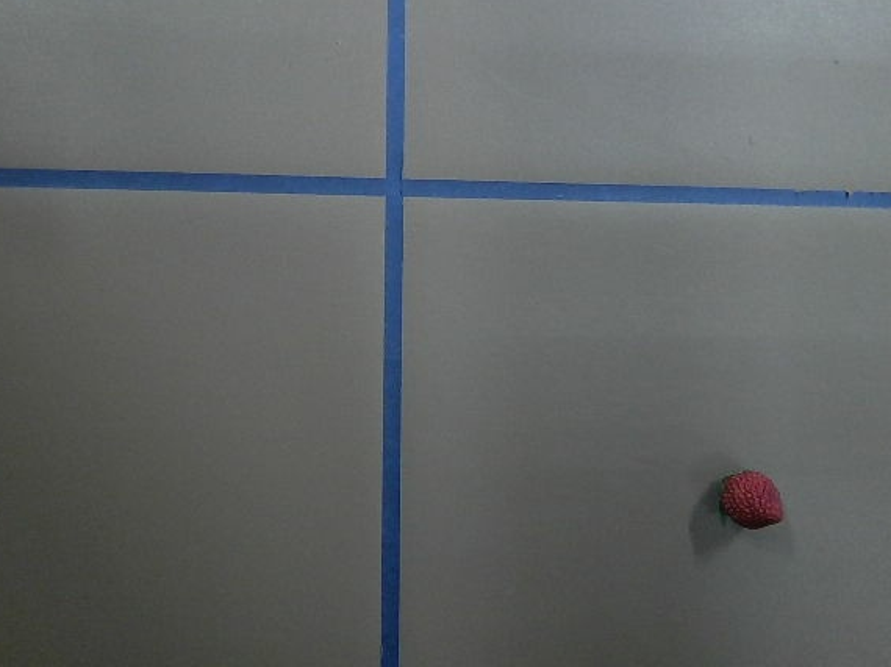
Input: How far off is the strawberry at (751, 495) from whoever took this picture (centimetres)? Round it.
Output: 39 cm
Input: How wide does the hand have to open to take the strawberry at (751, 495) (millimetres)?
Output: 30 mm
